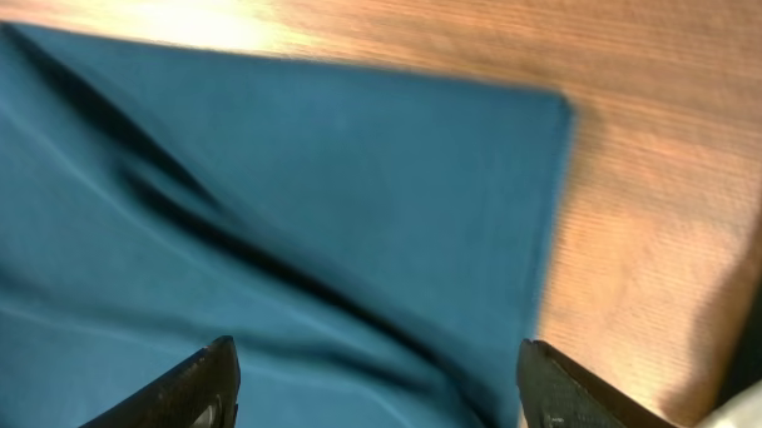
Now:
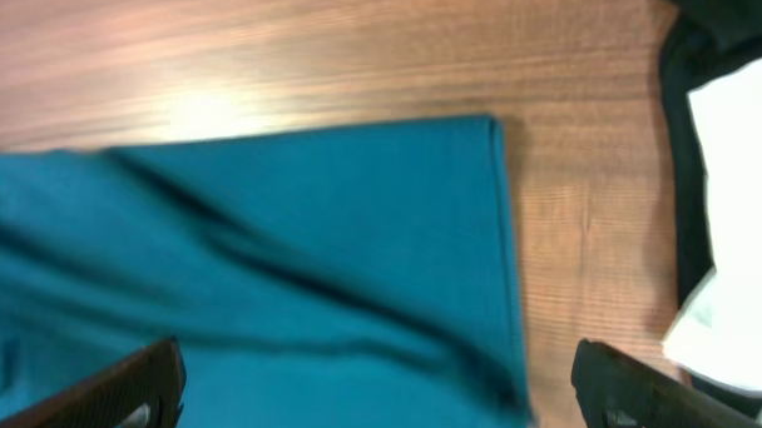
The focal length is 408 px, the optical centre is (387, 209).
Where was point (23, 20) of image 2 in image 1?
out of view
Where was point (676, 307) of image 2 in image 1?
[713, 401]
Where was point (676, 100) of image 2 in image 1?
out of view
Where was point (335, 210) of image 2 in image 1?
[307, 176]
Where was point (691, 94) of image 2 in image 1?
out of view
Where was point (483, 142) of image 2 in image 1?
[530, 132]
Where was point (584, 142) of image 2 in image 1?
[665, 166]
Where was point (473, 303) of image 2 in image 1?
[460, 333]
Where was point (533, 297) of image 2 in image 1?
hidden
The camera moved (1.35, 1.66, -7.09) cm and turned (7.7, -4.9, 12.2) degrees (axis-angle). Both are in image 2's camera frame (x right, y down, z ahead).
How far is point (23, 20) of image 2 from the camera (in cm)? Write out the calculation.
Same point in image 1: out of view, so can't triangulate
Estimated depth ≈ 34.8 cm
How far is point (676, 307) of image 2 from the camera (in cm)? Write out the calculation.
Same point in image 1: (713, 401)
Lens distortion: small
With the camera's turn undone = (713, 401) rotated by (-7.7, 4.9, -12.2) degrees = (846, 401)
Parallax in x = 846 − 676 = 170 px
Pixels from centre = 846 − 387 = 459 px
Depth = (focal length × move right − pixels from centre × move ahead) ÷ parallax = (408 × 1.35 − 459 × (-7.09)) ÷ 170 = (550.8 − (-3254.31)) ÷ 170 = 3805.11 ÷ 170 = 22.4 cm
